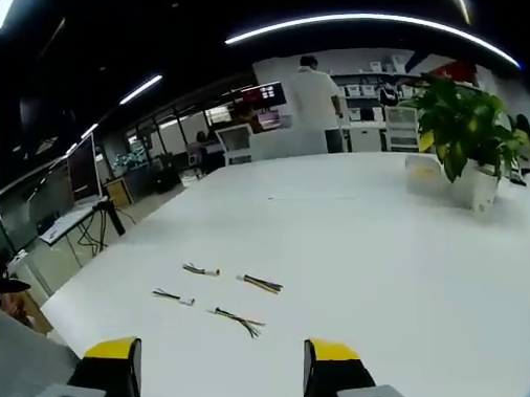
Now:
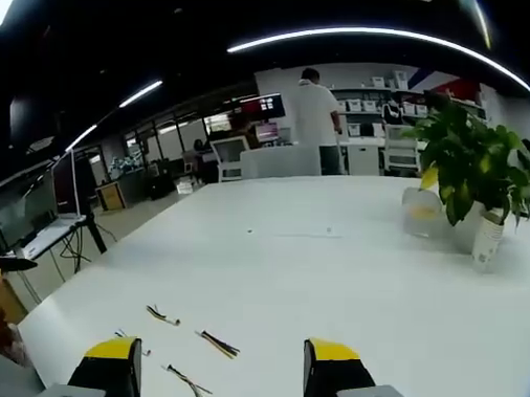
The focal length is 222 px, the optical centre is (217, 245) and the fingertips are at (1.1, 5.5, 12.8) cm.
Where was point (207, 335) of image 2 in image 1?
[249, 278]
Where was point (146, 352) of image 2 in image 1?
[189, 302]
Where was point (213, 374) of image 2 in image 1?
[262, 308]
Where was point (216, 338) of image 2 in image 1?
[258, 279]
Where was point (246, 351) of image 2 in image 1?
[288, 287]
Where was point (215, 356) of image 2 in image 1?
[260, 294]
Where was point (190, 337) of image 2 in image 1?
[232, 283]
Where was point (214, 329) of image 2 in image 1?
[253, 273]
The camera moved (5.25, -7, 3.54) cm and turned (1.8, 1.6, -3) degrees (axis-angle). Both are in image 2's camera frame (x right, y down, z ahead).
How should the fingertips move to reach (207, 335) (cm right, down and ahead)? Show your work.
In image 1: (249, 278)
Lens distortion: too large to triangulate
Estimated depth ≈ 31.9 cm
Right of the camera ≈ -1.6 cm
Down from the camera ≈ 13.8 cm
Offset = (right, down, depth) - fingertips = (-1.6, 13.8, 31.9) - (1.1, 5.5, 12.8) = (-2.7, 8.3, 19.1) cm
Between the fingers? no
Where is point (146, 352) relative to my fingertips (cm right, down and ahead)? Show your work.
In image 1: (189, 302)
Lens distortion: too large to triangulate
Estimated depth ≈ 31.3 cm
Right of the camera ≈ -11.5 cm
Down from the camera ≈ 17.2 cm
Offset = (right, down, depth) - fingertips = (-11.5, 17.2, 31.3) - (1.1, 5.5, 12.8) = (-12.6, 11.7, 18.5) cm
Between the fingers? no
